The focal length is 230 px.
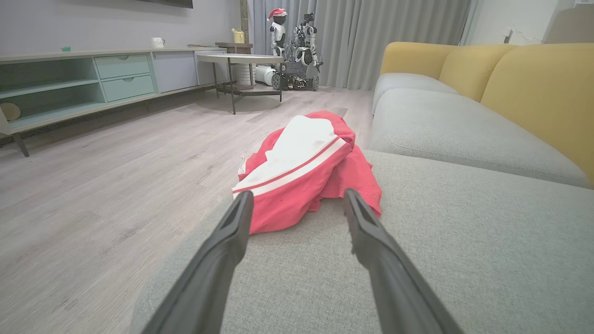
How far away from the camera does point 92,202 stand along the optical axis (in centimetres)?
88.1

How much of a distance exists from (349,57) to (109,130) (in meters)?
3.22

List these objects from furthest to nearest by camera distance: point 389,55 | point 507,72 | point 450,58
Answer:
point 389,55
point 450,58
point 507,72

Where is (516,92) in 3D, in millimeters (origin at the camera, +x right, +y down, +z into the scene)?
(1034, -401, 1024)

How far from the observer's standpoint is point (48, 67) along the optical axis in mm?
1330

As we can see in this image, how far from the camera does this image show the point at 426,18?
9.686ft

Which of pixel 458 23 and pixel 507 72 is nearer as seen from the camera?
pixel 507 72

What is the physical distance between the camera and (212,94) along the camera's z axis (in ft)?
8.93

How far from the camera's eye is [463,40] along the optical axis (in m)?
2.76

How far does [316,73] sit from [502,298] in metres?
3.50

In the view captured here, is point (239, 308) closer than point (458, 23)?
Yes

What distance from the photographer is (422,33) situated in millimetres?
3039

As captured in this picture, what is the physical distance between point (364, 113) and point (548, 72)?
152.0 cm

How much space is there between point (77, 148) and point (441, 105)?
6.497 feet

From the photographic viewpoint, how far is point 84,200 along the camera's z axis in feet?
2.91

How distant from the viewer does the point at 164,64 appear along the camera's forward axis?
1883mm

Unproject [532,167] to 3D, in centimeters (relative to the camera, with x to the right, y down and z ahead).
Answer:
(61.4, -2.6, 56.5)

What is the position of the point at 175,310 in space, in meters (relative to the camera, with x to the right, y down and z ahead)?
(-0.029, 0.032, 0.054)

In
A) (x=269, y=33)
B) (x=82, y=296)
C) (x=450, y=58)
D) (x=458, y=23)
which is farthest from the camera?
(x=269, y=33)

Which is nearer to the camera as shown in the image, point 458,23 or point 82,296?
point 82,296

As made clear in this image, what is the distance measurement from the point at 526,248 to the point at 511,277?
2.41 inches

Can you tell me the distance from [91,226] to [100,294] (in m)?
0.33

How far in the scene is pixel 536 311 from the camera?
0.20 meters
